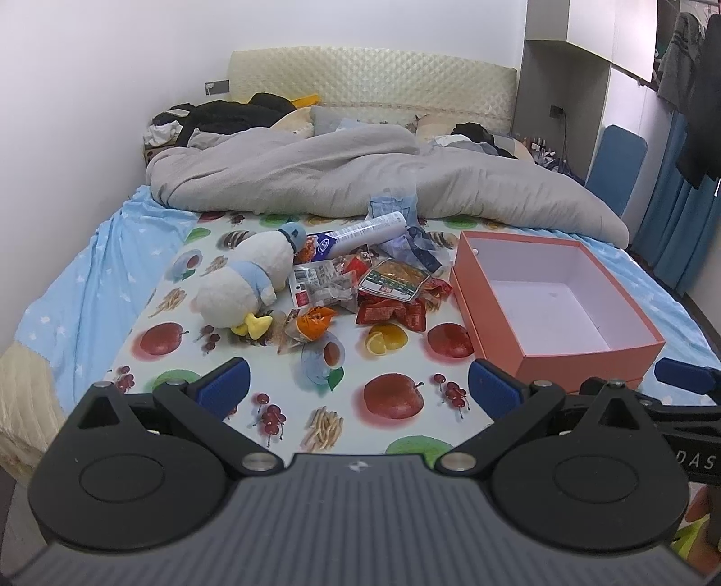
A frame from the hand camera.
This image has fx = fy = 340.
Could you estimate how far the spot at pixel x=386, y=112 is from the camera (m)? approximately 1.894 m
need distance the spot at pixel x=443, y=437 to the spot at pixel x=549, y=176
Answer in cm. approximately 105.5 cm
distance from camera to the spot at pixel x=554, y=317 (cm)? approximately 61.4 cm
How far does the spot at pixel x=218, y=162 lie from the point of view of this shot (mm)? approximately 962 mm
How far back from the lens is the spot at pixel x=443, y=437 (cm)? approximately 40.4 cm
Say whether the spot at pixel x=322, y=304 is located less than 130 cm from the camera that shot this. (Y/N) Y
